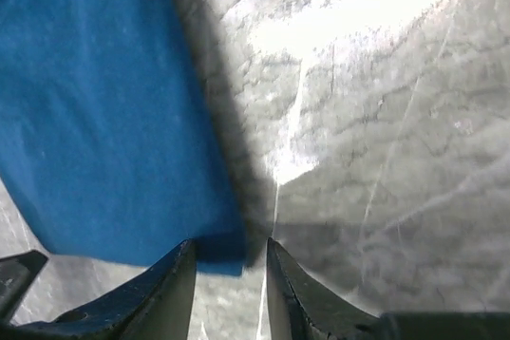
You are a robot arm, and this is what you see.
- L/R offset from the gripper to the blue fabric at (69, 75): Left: 3.1 inches.
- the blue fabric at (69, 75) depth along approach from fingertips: 3.1 inches.
